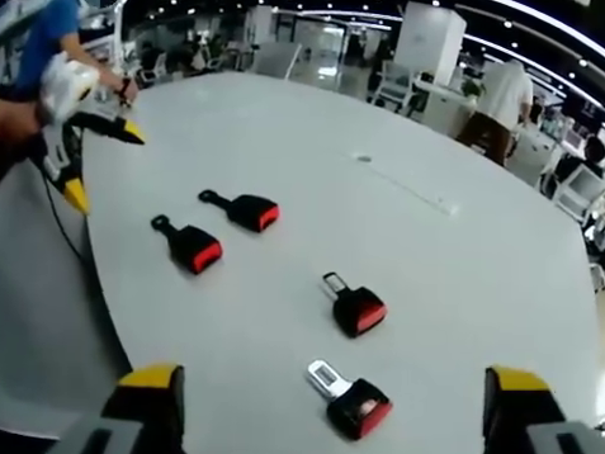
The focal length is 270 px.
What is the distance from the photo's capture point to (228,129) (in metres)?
0.72

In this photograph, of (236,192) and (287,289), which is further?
(236,192)

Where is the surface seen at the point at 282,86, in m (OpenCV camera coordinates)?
(-0.116, -0.743, 1.280)

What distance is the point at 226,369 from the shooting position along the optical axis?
0.24m

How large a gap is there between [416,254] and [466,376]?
0.20m

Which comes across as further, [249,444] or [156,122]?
[156,122]

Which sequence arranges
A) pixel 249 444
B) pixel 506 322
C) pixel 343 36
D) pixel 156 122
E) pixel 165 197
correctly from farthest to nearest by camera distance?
pixel 343 36 > pixel 156 122 > pixel 165 197 > pixel 506 322 > pixel 249 444

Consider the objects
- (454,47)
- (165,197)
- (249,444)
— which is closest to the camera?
(249,444)

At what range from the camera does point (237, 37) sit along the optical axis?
14.107ft

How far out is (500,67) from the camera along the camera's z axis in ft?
5.06

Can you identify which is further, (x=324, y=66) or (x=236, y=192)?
(x=324, y=66)

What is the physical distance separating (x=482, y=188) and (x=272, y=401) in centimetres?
73.8

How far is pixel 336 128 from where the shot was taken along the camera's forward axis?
2.601 feet

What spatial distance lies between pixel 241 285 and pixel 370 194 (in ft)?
1.03

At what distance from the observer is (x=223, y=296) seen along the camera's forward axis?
30.7 cm

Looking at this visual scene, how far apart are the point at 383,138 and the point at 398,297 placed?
0.60 meters

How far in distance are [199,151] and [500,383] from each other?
671mm

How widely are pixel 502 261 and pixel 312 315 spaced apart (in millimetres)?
386

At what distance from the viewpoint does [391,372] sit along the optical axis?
0.812ft

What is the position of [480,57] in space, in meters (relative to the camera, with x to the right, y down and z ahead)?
(3.298, -3.426, 3.560)

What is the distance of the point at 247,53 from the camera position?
4545 mm

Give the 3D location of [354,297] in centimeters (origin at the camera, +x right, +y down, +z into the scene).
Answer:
(5.8, 7.9, 28.9)

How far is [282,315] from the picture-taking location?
295 mm
